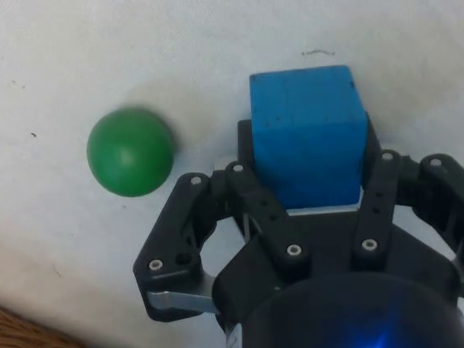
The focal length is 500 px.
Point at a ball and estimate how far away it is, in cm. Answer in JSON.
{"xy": [130, 151], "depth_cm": 23.6}
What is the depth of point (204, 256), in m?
0.343
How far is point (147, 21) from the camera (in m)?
0.233
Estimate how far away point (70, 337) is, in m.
0.403
